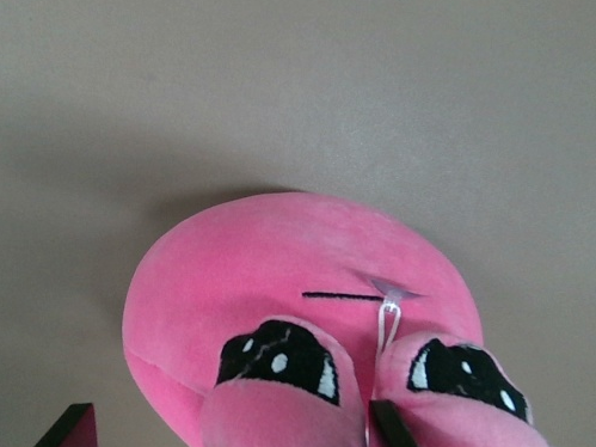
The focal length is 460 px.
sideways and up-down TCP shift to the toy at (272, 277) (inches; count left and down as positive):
[-0.6, -1.7]
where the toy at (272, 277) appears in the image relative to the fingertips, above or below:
above
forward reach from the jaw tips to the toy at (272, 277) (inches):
1.1
